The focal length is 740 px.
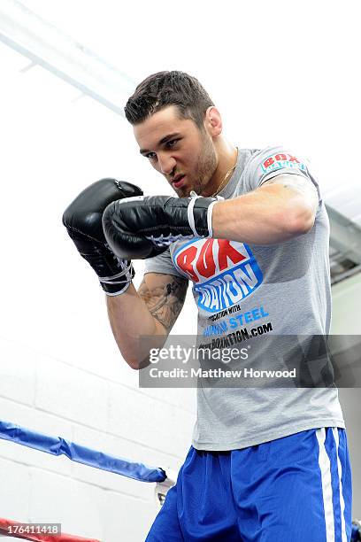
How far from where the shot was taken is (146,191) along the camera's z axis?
396 centimetres

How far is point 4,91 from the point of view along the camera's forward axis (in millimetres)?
3404

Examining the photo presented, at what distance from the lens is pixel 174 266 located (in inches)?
75.6

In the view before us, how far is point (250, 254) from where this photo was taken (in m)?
1.61

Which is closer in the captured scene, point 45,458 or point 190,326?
point 45,458

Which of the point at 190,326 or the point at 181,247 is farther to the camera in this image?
the point at 190,326

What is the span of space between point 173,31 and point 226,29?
0.75ft

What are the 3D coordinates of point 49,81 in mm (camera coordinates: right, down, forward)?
(-600, -863, 3398)

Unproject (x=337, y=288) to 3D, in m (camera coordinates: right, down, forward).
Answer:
(1.05, 0.12, 4.98)

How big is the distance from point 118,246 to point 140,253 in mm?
48

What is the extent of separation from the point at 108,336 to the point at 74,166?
85 cm

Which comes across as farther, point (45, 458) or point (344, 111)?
point (344, 111)

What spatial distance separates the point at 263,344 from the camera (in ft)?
5.12

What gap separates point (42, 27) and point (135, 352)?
1.79 m

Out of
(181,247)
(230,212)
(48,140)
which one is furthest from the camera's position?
(48,140)

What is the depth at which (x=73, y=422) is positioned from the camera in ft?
10.3

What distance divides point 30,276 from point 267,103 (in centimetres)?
145

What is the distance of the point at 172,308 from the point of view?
1922 millimetres

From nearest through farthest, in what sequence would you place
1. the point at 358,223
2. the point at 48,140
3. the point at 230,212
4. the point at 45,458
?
1. the point at 230,212
2. the point at 45,458
3. the point at 48,140
4. the point at 358,223

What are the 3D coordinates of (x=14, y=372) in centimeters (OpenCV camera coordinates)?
(-67, 41, 301)

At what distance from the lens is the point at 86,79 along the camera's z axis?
3.30 metres

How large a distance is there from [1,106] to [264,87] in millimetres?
1248

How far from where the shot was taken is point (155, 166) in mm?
1795
